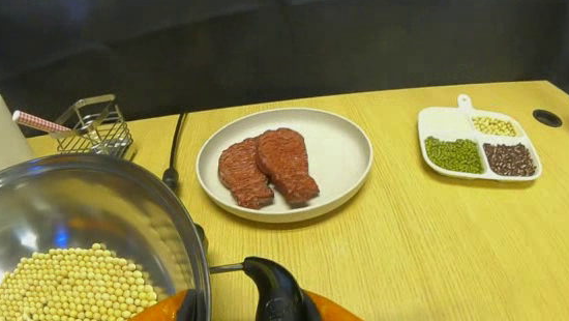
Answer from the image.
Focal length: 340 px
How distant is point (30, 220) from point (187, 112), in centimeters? 41.8 cm
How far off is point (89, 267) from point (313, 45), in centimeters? 48.9 cm
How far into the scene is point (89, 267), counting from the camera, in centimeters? 19.6 cm
